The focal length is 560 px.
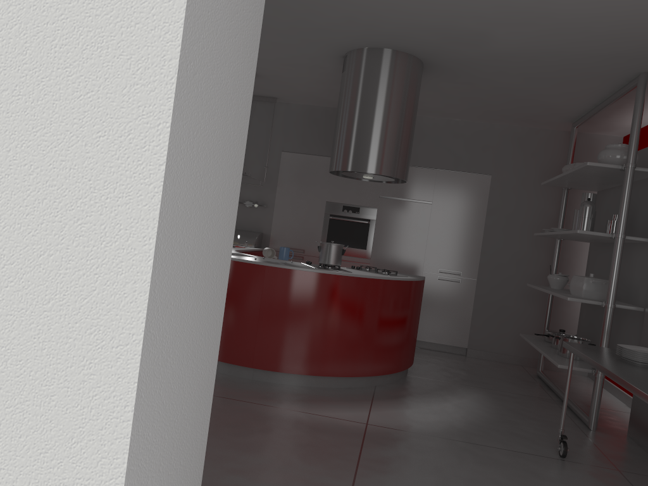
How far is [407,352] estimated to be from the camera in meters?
4.75

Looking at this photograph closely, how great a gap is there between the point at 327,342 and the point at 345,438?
1019 millimetres

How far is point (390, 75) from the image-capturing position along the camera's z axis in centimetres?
425

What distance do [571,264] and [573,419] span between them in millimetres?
2261

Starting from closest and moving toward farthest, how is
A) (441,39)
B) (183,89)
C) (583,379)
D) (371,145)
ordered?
(183,89) → (441,39) → (371,145) → (583,379)

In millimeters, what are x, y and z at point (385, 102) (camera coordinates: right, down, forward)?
(463, -1062, 4251)

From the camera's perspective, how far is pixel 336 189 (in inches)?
255

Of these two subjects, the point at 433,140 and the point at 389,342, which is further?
the point at 433,140

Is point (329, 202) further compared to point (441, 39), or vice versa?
point (329, 202)

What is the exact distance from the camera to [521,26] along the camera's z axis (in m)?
3.50

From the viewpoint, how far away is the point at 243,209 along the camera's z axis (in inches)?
261

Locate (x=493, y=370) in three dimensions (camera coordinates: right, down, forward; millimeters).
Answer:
(1723, 1293, 5692)

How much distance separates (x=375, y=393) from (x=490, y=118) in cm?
333

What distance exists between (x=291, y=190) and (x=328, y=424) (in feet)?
11.8

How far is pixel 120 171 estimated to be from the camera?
67cm

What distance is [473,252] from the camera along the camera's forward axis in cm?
624

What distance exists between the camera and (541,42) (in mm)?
3722

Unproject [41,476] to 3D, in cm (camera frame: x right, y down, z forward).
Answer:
(-35, 29, 69)

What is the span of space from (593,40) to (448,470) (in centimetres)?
277

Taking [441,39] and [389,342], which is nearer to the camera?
[441,39]

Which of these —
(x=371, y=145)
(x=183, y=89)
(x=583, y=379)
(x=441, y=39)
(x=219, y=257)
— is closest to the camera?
(x=183, y=89)

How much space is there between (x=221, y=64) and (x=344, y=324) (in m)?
3.54

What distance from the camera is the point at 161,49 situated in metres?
0.67
